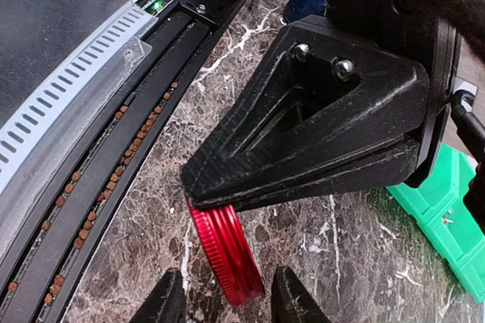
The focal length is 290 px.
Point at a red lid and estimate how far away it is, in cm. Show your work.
Position in the image: (228, 251)
Edges: (206, 256), (246, 240)
Apparent size = sqrt((246 - 206)^2 + (256 - 240)^2) = 43 px
True size: about 1.3 cm
Depth = focal length * true size / apparent size = 290 * 1.3 / 43 = 8.8 cm
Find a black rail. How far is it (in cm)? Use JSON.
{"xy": [177, 40], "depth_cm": 35.4}
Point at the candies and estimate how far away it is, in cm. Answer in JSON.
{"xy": [118, 175], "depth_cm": 24.1}
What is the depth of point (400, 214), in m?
0.367
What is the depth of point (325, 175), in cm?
8.6
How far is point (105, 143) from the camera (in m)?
0.243
